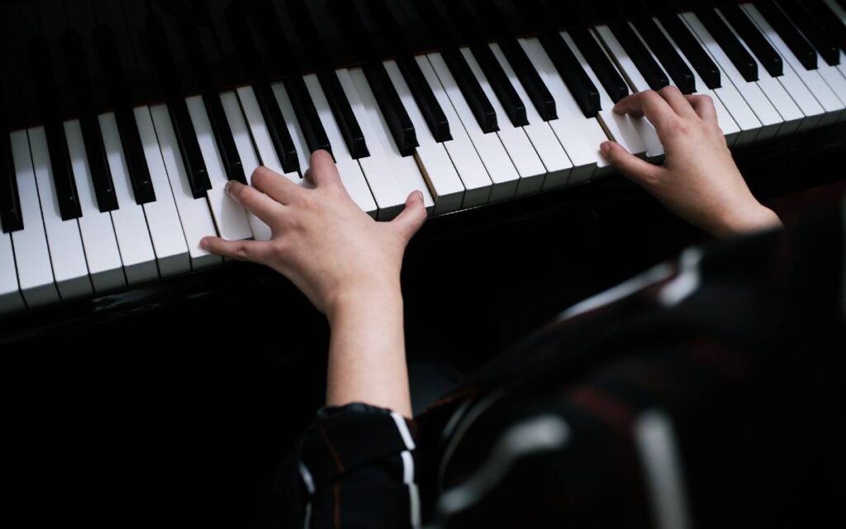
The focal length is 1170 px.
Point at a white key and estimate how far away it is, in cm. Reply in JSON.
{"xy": [30, 232], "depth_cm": 79.8}
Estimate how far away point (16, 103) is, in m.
0.84
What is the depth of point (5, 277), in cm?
77.8
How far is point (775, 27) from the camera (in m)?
0.99
